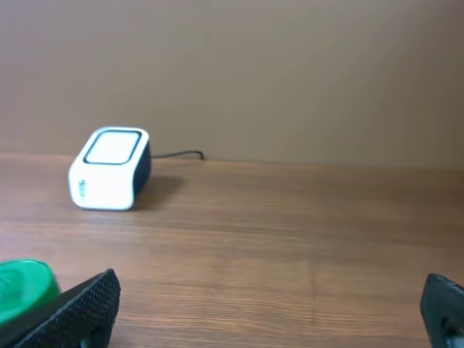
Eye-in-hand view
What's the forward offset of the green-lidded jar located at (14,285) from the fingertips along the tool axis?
Something like 9.2 cm.
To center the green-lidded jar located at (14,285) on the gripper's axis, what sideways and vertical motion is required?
It's 17.9 cm to the left and 9.1 cm down.
